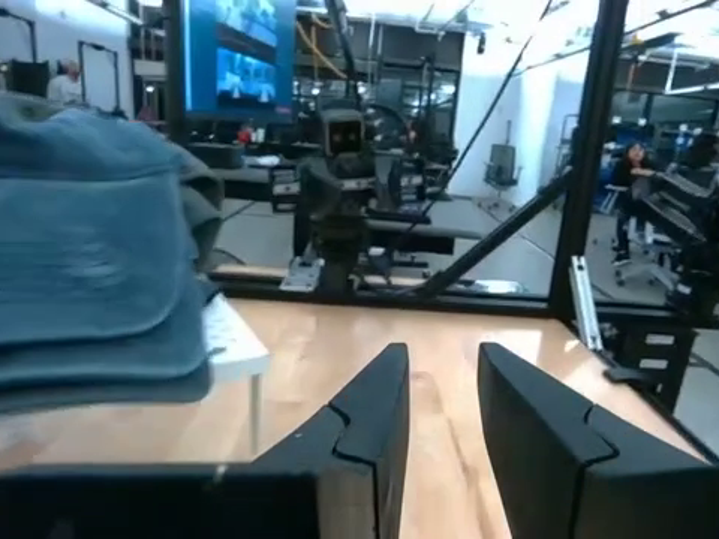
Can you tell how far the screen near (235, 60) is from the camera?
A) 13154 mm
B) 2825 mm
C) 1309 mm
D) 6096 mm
C)
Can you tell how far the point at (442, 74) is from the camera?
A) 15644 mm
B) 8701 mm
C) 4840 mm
C)
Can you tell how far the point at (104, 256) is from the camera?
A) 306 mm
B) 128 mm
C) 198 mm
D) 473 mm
C)
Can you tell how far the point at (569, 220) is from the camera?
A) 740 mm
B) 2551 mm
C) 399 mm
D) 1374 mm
A)
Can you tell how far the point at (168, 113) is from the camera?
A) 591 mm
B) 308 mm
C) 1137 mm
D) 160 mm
C)
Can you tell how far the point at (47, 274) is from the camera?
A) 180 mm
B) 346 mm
A)
